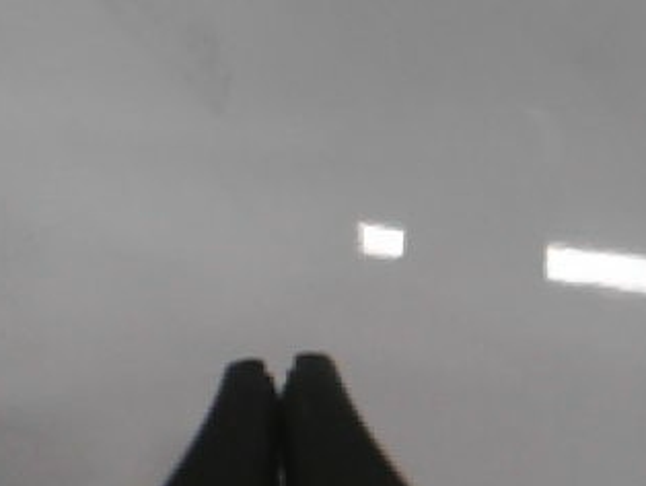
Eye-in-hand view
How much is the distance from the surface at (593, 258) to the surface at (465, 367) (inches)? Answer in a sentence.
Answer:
That's roughly 1 inch.
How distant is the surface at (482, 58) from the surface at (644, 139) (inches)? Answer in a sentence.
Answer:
I get 1 inch.
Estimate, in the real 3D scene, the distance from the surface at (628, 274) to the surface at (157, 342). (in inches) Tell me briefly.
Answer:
Estimated: 3 inches.
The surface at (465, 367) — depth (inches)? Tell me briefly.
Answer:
7 inches or so.
